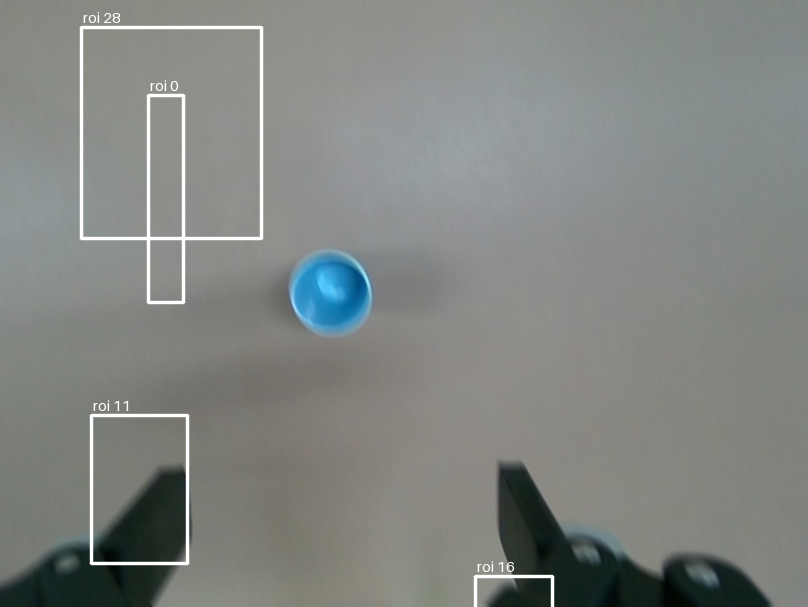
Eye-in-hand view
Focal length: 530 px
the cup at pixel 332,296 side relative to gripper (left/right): left
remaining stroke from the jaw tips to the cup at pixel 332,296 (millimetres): 444
